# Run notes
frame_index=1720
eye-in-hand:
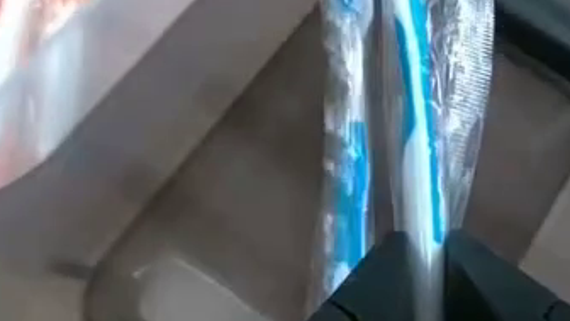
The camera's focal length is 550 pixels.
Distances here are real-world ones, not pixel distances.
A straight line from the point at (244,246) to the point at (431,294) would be 11.1 centimetres long.
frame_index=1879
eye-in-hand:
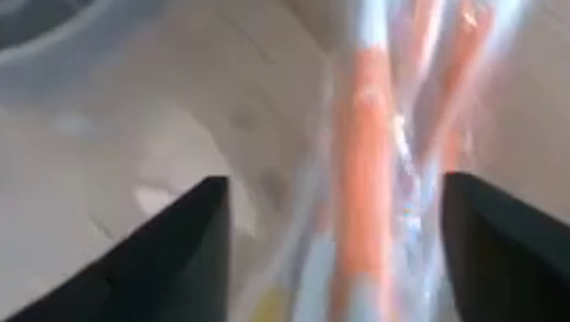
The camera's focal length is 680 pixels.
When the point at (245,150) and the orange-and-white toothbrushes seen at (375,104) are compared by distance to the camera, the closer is the orange-and-white toothbrushes seen at (375,104).
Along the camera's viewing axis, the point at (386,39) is 14.2 centimetres out.
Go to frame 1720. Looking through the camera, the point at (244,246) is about 19.5 centimetres away.
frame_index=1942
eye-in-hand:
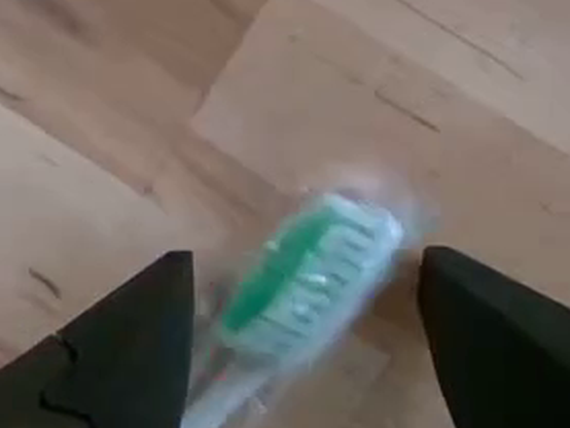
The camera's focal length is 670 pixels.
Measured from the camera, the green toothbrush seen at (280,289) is 10.7 centimetres away.
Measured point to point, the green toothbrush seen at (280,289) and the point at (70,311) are 3.8 centimetres apart.
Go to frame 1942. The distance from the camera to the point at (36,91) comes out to 11.3 centimetres.
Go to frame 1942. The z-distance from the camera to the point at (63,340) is 7.2 centimetres.
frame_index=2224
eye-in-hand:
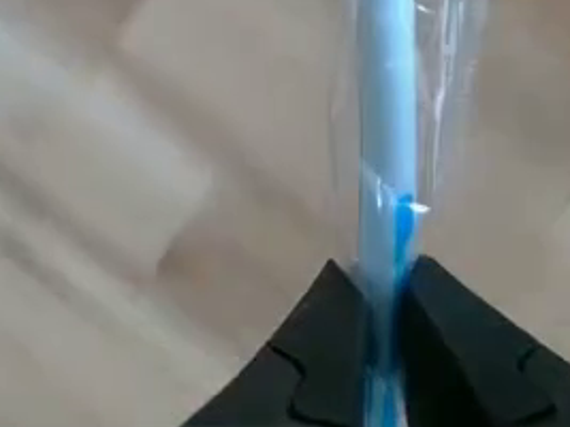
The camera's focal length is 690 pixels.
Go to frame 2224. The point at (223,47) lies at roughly 20.5 centimetres from the camera.
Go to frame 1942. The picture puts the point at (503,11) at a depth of 10.8 centimetres.
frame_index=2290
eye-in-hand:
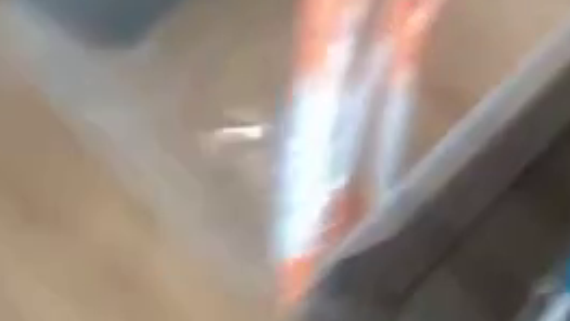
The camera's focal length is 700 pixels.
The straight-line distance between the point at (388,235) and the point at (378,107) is 5.0 centimetres.
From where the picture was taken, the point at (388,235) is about 21.8 centimetres away.
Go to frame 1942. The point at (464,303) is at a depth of 9.1 centimetres.
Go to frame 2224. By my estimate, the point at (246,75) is 20.5 centimetres from the camera.
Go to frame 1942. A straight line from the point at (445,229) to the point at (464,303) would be 2.2 centimetres long.
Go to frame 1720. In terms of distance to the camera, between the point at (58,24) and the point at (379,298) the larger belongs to the point at (58,24).
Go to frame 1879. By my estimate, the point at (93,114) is 21.3 centimetres from the camera.
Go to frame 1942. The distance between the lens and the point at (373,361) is 11.4 centimetres.
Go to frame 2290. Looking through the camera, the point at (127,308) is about 29.5 centimetres away.
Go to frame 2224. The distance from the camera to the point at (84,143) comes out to 21.0 centimetres.
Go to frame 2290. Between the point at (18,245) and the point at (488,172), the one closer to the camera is the point at (488,172).
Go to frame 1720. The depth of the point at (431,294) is 9.1 centimetres.
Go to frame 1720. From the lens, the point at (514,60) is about 20.2 centimetres away.
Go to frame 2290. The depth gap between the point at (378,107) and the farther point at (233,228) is 4.6 centimetres.
